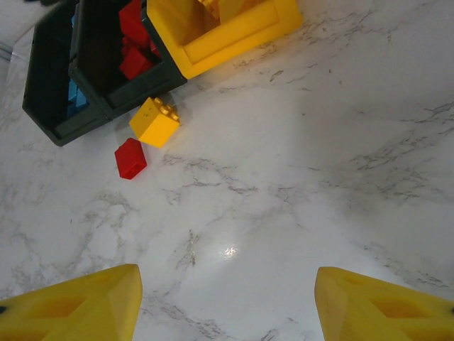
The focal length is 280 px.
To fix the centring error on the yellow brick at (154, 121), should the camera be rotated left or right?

left

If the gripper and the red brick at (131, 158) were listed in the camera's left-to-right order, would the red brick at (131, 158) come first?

yes

